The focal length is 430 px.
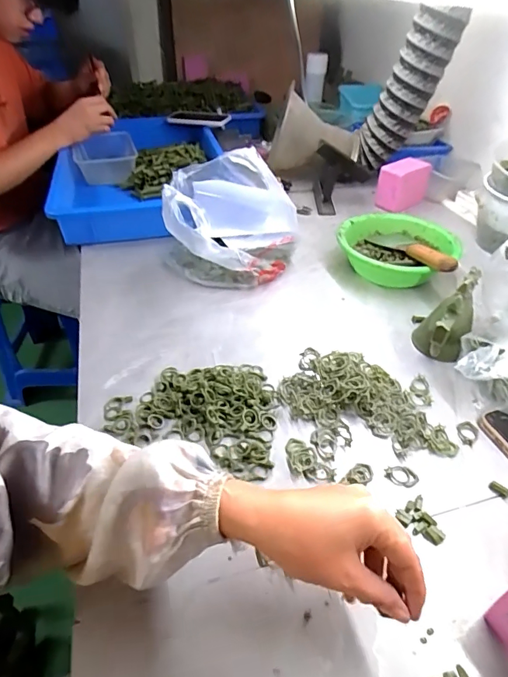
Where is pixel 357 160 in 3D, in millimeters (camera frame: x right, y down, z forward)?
(241, -416, 1002)

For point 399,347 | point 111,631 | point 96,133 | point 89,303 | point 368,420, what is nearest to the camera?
point 111,631

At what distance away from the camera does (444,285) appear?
69.6 centimetres

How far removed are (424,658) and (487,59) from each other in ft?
3.658

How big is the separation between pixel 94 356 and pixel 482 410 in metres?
0.508

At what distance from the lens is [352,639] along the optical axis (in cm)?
34.6

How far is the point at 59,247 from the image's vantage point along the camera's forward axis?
102.5 centimetres

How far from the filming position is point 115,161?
1.017m

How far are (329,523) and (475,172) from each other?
1.006 meters

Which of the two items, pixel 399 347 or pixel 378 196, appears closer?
pixel 399 347

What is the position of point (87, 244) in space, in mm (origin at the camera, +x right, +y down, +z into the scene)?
(-324, -183, 840)

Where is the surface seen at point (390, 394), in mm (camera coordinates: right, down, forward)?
(170, 70, 536)

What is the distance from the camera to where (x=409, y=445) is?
0.487m

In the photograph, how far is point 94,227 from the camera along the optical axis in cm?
80.7

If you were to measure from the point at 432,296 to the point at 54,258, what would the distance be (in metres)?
0.842

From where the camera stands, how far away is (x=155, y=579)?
12.28 inches

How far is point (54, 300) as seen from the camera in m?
1.038

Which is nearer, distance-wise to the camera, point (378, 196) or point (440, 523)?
point (440, 523)

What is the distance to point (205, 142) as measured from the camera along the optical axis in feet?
3.653

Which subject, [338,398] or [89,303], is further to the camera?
[89,303]

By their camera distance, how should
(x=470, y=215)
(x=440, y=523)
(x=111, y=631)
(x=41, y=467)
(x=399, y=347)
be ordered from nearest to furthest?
(x=41, y=467) → (x=111, y=631) → (x=440, y=523) → (x=399, y=347) → (x=470, y=215)

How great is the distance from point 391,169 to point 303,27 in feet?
2.109

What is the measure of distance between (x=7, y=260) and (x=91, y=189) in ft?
0.853
